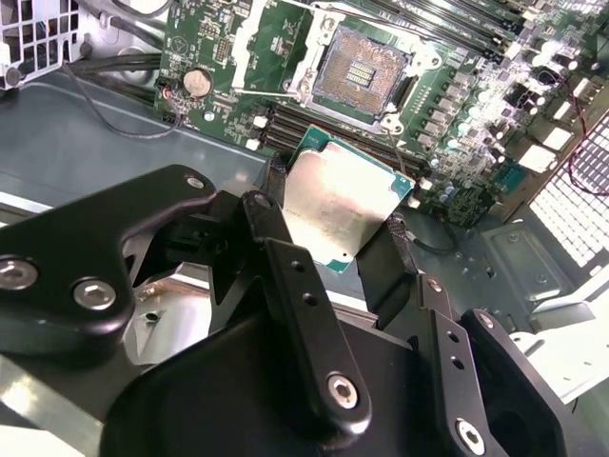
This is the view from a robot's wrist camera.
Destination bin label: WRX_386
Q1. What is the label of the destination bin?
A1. The destination bin label is WRX_386.

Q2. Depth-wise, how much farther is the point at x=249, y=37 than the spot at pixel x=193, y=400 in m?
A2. 0.210 meters

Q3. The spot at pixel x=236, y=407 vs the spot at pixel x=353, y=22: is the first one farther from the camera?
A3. no

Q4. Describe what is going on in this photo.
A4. A black robotic gripper is holding a computer processor above the inside of an open computer case. A green circuit board with an open processor socket is mounted in the case, with memory slots and cables around it.

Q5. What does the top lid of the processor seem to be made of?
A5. Silver-coloured metal

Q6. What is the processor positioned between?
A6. The processor is between the black fingers of the gripper.

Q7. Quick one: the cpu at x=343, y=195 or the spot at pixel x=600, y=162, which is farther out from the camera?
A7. the spot at pixel x=600, y=162

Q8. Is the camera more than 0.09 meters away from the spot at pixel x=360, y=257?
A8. yes

